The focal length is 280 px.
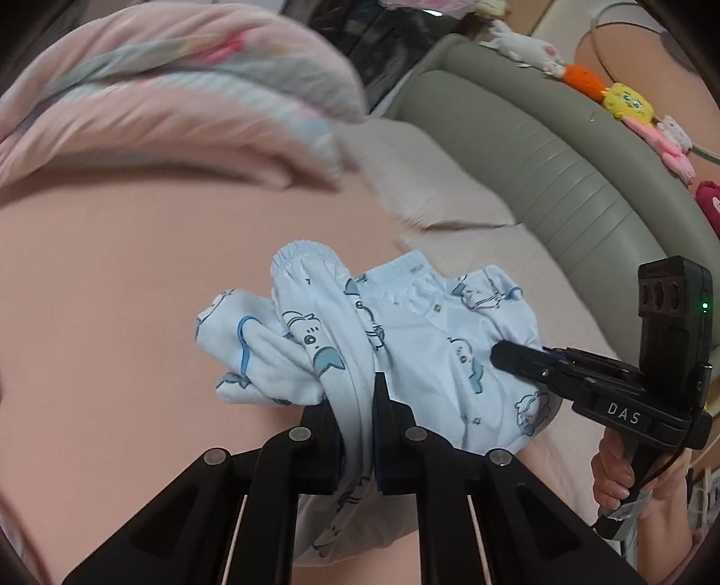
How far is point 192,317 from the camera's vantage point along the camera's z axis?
0.27 metres

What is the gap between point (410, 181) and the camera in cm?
60.0

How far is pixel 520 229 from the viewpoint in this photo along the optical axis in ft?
2.04

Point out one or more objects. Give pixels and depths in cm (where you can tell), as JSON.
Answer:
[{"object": "salmon-pink bed sheet", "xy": [112, 293]}, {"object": "grey-green padded headboard", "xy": [562, 157], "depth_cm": 57.1}, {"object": "gathered elastic waistband", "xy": [304, 250], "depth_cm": 13.6}]

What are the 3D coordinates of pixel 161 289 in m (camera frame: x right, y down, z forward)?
(-0.226, -0.016, 0.266)

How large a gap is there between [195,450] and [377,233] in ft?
1.45

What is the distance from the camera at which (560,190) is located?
58.9 centimetres

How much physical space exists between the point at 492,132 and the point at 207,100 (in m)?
0.85

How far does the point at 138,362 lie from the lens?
21.0 cm

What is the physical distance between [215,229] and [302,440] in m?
0.36

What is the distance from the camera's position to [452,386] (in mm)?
126

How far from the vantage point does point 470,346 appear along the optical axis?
5.72 inches

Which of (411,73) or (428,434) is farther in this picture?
(411,73)

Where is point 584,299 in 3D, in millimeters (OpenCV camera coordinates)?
(627, -11, 569)

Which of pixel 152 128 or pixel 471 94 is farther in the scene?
pixel 471 94

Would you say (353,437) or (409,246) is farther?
(409,246)

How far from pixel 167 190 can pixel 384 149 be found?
57.9 centimetres

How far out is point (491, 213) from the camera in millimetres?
636
